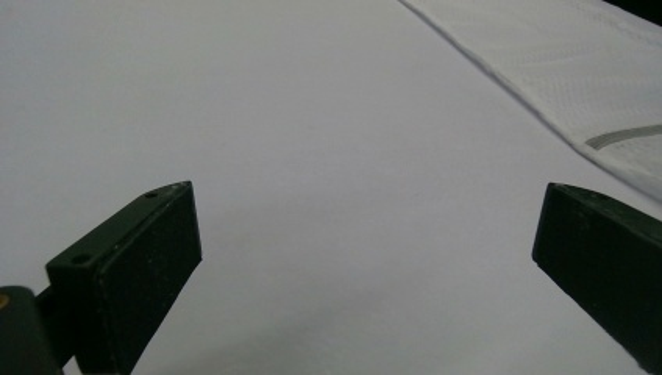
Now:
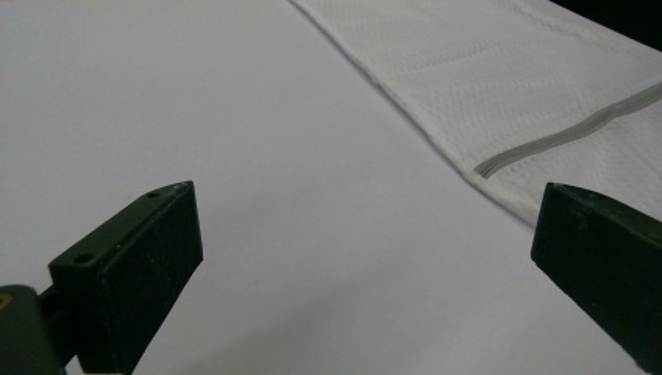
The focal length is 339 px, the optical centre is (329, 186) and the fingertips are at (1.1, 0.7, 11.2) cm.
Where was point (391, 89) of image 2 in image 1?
[505, 76]
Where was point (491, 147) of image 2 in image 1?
[600, 127]
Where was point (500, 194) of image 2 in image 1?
[610, 163]
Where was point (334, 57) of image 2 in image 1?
[451, 49]
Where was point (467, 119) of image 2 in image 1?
[575, 105]
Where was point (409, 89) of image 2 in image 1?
[522, 78]
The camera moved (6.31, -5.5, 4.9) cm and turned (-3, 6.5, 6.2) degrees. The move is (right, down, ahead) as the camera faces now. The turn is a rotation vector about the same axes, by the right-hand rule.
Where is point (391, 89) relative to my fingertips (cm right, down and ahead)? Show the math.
Match in image 1: (505, 76)
Lens distortion: small
Without the rotation = (505, 76) rotated by (3, -6.5, -6.2) degrees = (448, 46)
Disparity in x = 448 - 391 = 57 px
Pixels from centre = 448 - 329 = 119 px
Depth = (focal length * move right - pixels from centre * move ahead) / disparity = (339 * 6.31 - 119 * 4.9) / 57 = (2139.09 - 583.1) / 57 = 1555.99 / 57 = 27.3 cm
Right of the camera = (x - centre x) * depth / focal length = (391 - 329) * 27.3 / 339 = 5.0 cm
Down from the camera = (y - centre y) * depth / focal length = (89 - 186) * 27.3 / 339 = -7.8 cm
From the fingertips = (right, down, depth) - fingertips = (5.0, -7.8, 27.3) - (1.1, 0.7, 11.2) = (3.9, -8.5, 16.1) cm
Is that point where the fingertips would close? no
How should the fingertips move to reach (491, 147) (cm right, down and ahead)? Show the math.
Match in image 1: (600, 127)
Lens distortion: small
Without the rotation = (600, 127) rotated by (3, -6.5, -6.2) degrees = (537, 89)
Disparity in y = 89 - 147 = -58 px
Pixels from centre = 89 - 186 = -97 px
Depth = (focal length * move down - pixels from centre * move ahead) / disparity = (339 * (-5.5) - (-97) * 4.9) / (-58) = (-1864.5 - (-475.3)) / (-58) = -1389.2 / (-58) = 24.0 cm
Right of the camera = (x - centre x) * depth / focal length = (491 - 329) * 24.0 / 339 = 11.5 cm
Down from the camera = (y - centre y) * depth / focal length = (147 - 186) * 24.0 / 339 = -2.8 cm
From the fingertips = (right, down, depth) - fingertips = (11.5, -2.8, 24.0) - (1.1, 0.7, 11.2) = (10.4, -3.5, 12.8) cm
Is that point where the fingertips would close? no
